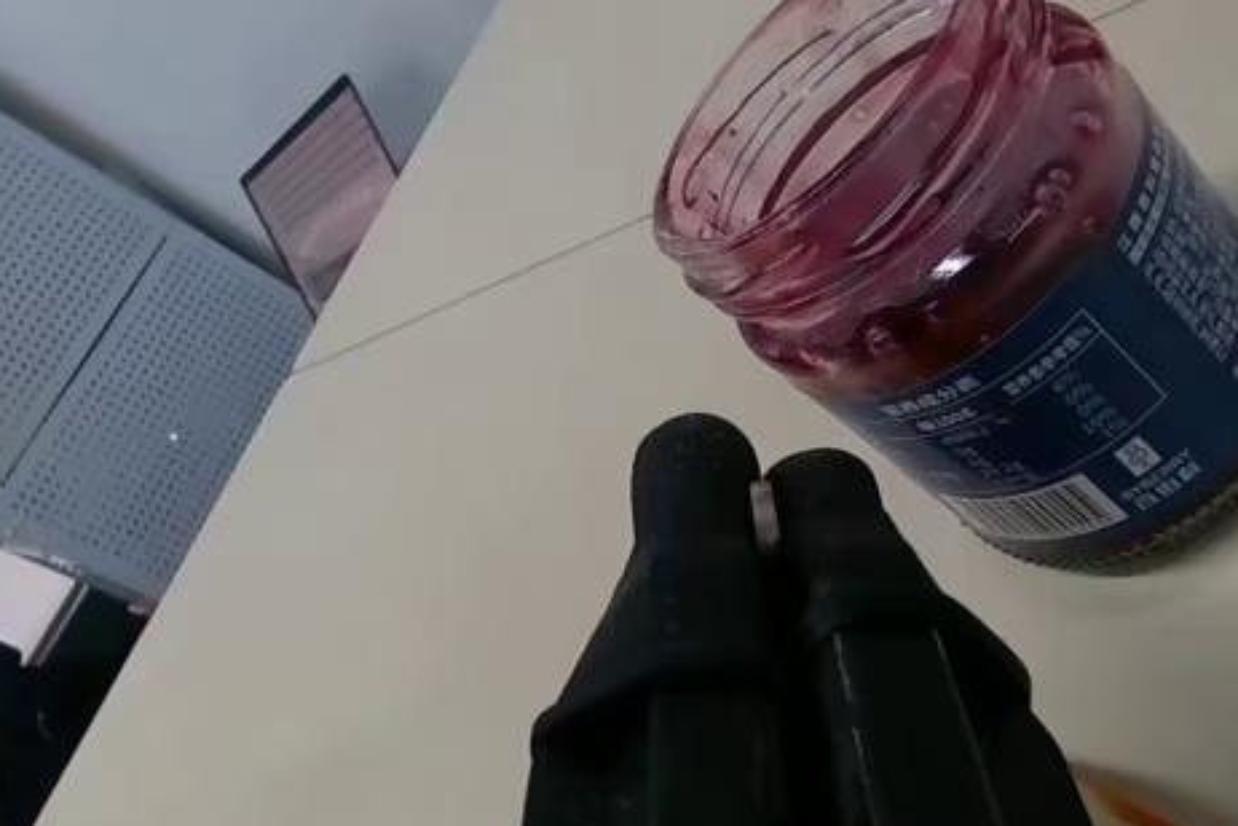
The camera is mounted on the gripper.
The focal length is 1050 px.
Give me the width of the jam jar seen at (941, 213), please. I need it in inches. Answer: Approx. 2.1in.
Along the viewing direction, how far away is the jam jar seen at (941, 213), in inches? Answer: Approx. 4.5in.
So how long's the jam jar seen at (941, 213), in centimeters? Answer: Approx. 9.3cm.
